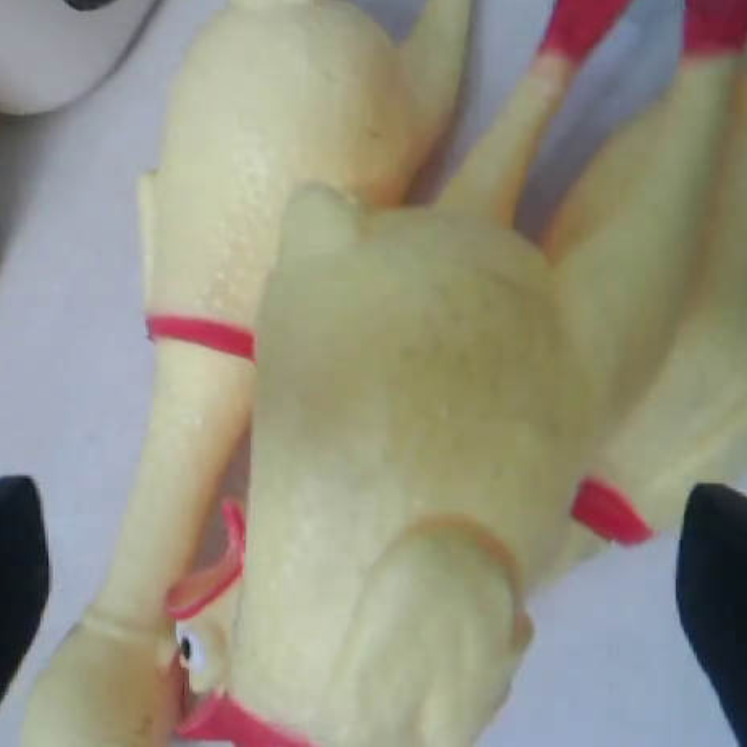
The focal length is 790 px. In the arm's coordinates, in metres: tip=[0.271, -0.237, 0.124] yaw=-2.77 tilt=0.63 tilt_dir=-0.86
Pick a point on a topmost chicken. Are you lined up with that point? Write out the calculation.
Topmost chicken: at (409, 409)
Spot straight below the gripper: (403, 530)
Gap right in the picture: about 0.003 m
Gap up in the picture: about 0.021 m
Picture right, in the arm's axes = (cos(yaw), sin(yaw)) = (cos(-2.77), sin(-2.77)) = (-0.932, -0.363)
Picture up, in the arm's axes = (-sin(yaw), cos(yaw)) = (0.363, -0.932)
Move = gap right * picture right + gap up * picture up = 0.003 * (-0.932, -0.363) + 0.021 * (0.363, -0.932) = (0.005, -0.021) m
New position = tip + move = (0.271, -0.237) + (0.005, -0.021) = (0.276, -0.258) m
Length of the move = sqrt(0.005^2 + (-0.021)^2) = 0.022 m
Lined up (within 0.02 m)? 0.022 >= 0.02, so no
